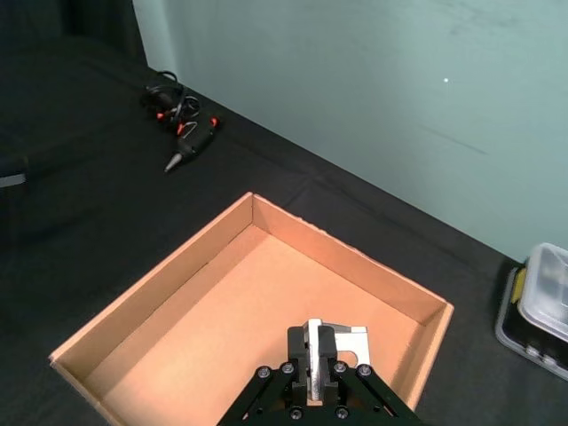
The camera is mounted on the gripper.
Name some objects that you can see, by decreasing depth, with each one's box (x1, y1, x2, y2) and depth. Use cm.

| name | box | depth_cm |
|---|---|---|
| cardboard box | [51, 193, 453, 426] | 26.6 |
| clear plastic container | [518, 243, 568, 343] | 26.5 |

